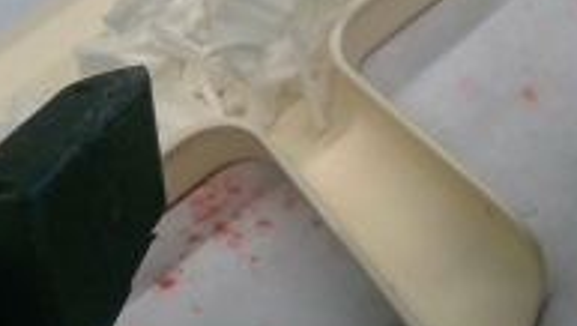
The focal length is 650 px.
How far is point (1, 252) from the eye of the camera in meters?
0.075

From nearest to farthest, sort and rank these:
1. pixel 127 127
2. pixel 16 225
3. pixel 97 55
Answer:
pixel 16 225, pixel 127 127, pixel 97 55

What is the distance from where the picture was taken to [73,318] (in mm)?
81

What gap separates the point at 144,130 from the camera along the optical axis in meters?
0.104

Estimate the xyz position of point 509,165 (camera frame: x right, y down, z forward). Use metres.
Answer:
(0.048, 0.001, 0.136)

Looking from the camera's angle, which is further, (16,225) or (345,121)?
(345,121)

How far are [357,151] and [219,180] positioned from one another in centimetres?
3.5

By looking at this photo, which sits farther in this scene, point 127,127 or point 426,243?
point 426,243

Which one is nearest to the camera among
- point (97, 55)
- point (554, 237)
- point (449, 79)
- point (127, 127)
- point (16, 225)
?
point (16, 225)

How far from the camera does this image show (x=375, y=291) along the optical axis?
13.3 cm

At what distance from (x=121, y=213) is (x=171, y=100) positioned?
7.2 centimetres

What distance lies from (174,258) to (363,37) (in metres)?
0.069

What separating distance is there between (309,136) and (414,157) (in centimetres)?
2.7

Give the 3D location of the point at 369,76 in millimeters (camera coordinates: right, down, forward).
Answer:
(21, -22, 162)

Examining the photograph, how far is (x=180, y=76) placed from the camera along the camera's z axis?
0.165m

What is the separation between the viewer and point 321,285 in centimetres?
13.8

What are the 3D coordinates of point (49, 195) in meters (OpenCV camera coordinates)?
(-0.027, 0.004, 0.076)

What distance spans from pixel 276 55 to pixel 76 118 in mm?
64

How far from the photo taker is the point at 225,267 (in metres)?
0.149

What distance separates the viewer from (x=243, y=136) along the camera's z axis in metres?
0.151

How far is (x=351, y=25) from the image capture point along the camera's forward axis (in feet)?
0.498

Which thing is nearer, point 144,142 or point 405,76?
point 144,142

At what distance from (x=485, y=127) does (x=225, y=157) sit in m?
0.061
